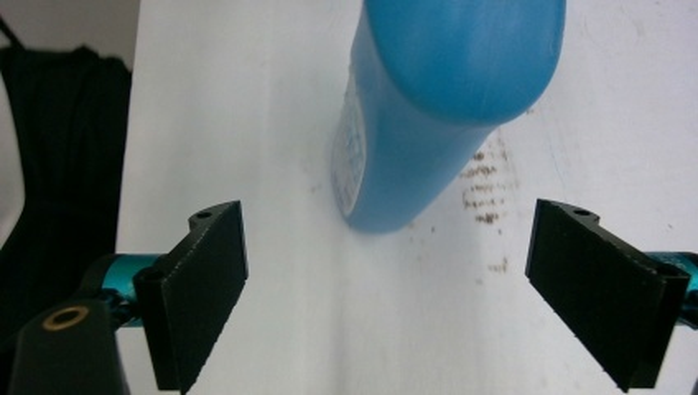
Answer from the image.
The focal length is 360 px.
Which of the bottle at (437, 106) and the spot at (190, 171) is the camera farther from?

The spot at (190, 171).

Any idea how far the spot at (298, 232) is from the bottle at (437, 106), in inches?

Approximately 6.2 in.

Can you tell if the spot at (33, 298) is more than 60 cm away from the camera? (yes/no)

No.

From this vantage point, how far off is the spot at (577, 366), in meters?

Approximately 0.222 m.

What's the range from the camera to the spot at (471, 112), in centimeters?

Approximately 8.7 cm.

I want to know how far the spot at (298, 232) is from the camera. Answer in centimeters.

Approximately 22.9 cm.

